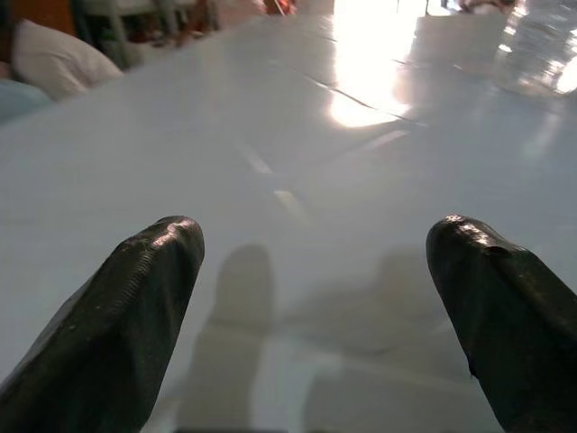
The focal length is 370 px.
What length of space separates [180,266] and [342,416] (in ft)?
0.196

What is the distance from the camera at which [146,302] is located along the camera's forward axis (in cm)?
6.8

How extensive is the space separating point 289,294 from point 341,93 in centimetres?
22.5

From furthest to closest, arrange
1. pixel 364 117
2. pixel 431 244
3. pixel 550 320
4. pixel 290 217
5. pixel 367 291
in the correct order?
1. pixel 364 117
2. pixel 290 217
3. pixel 367 291
4. pixel 431 244
5. pixel 550 320

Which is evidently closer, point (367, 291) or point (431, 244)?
point (431, 244)

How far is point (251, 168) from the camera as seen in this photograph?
21.2cm

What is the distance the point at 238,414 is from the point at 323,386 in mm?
25

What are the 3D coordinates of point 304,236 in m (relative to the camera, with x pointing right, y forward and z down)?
(0.005, 0.160, 0.009)

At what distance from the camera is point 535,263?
0.230 feet

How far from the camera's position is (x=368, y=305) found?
0.128 metres

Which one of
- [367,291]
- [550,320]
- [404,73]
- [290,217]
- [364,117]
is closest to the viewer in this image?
[550,320]

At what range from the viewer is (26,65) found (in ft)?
2.809

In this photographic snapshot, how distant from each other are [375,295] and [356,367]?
0.094 feet

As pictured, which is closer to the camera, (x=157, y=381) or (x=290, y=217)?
(x=157, y=381)

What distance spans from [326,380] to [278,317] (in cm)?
2.8

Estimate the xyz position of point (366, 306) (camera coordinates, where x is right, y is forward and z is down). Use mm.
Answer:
(26, 128, 31)

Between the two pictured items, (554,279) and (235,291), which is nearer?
(554,279)

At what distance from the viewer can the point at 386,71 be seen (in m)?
0.355

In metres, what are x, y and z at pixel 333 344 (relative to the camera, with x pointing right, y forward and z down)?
(0.013, 0.118, 0.041)

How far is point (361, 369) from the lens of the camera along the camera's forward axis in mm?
110

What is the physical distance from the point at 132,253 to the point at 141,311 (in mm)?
13

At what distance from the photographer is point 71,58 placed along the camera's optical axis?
890mm

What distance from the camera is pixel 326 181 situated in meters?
0.195
